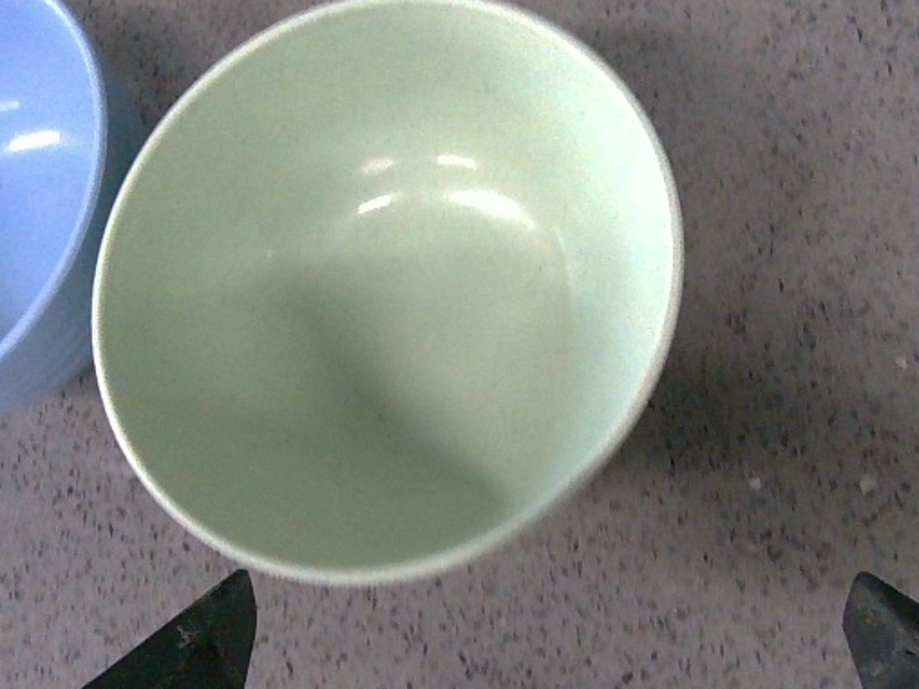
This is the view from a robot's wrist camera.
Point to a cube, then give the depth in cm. not found
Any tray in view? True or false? false
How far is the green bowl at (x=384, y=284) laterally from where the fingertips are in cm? left: 3.5
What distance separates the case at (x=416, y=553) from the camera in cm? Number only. not in view
